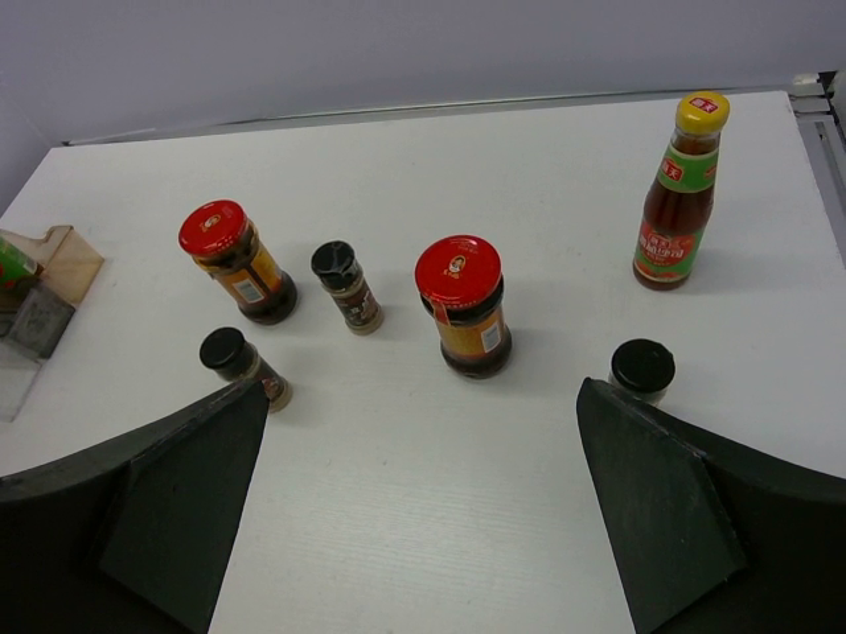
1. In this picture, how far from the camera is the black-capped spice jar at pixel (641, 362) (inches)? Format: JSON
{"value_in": 13.8}
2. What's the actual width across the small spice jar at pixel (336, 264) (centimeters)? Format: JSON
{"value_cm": 3.4}
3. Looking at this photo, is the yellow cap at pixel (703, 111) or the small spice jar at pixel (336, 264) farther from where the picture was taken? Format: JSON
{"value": "small spice jar"}
